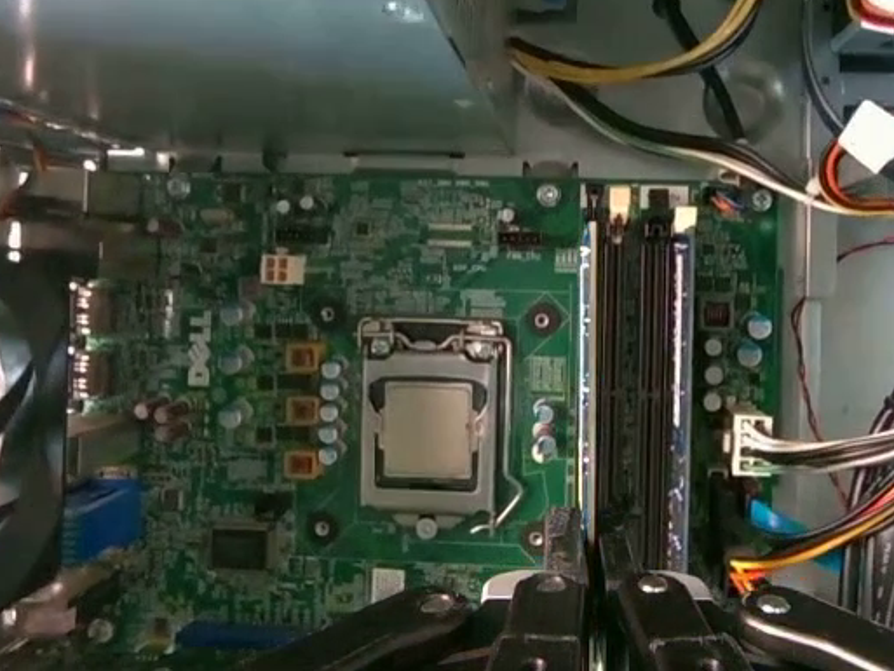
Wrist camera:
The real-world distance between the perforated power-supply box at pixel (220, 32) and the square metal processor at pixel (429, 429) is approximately 14.8 cm.
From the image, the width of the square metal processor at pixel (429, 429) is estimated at 3.2 cm.
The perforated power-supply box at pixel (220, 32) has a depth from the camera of 12.4 cm.
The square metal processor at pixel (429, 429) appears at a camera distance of 23.4 cm.
